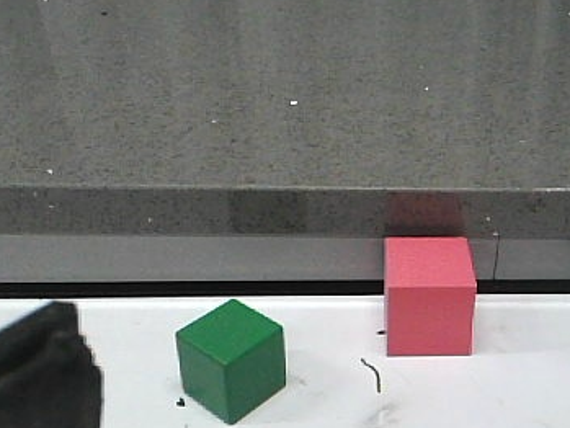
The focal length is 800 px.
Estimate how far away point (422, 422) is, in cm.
50.3
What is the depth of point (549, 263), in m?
0.612
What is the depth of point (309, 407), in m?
0.511
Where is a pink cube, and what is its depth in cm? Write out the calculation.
Position in the image: (428, 271)
Endpoints: (430, 237), (430, 353)
Apparent size = 353 - 237 = 116 px
Actual size ~ 8.1 cm
Distance = focal length * actual size / apparent size = 800 * 8.1 / 116 = 55.9 cm
